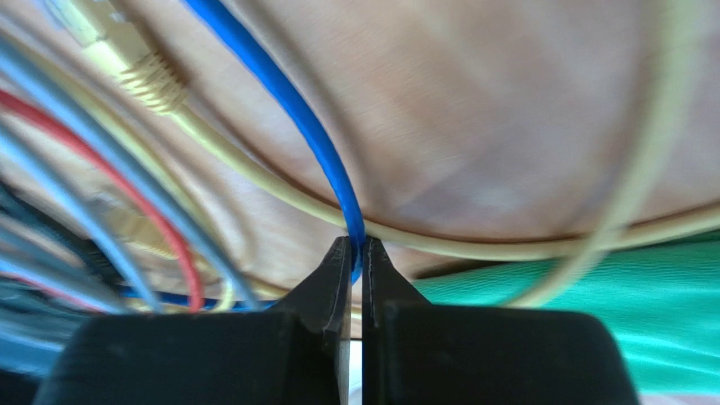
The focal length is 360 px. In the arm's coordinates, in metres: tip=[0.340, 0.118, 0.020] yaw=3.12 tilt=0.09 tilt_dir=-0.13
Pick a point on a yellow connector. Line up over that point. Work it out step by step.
Yellow connector: at (108, 37)
Spot straight below the gripper: (355, 232)
Offset right in the picture ≈ -0.056 m
Offset up in the picture ≈ 0.087 m
Picture right, in the arm's axes = (cos(yaw), sin(yaw)) = (cos(3.12), sin(3.12)) = (-1.000, 0.022)
Picture up, in the arm's axes = (-sin(yaw), cos(yaw)) = (-0.022, -1.000)
Move = offset right · picture right + offset up · picture up = -0.056 · (-1.000, 0.022) + 0.087 · (-0.022, -1.000) = (0.054, -0.088) m
New position = tip + move = (0.340, 0.118) + (0.054, -0.088) = (0.394, 0.030) m
Length of the move = √(0.054² + (-0.088)²) = 0.103 m
Already lined up (within 0.02 m)? 0.103 ≥ 0.02, so no
